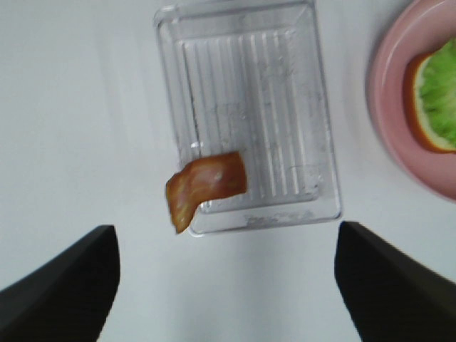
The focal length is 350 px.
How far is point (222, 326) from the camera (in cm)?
35.5
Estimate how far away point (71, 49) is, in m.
0.335
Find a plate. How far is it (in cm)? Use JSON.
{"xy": [425, 26], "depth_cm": 33.0}
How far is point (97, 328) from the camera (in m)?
0.103
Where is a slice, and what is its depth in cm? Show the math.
Position in the image: (429, 78)
Edges: (429, 53), (429, 149)
Apparent size = 149 - 53 = 96 px
True size ~ 8.7 cm
Depth = focal length * true size / apparent size = 350 * 8.7 / 96 = 31.7 cm
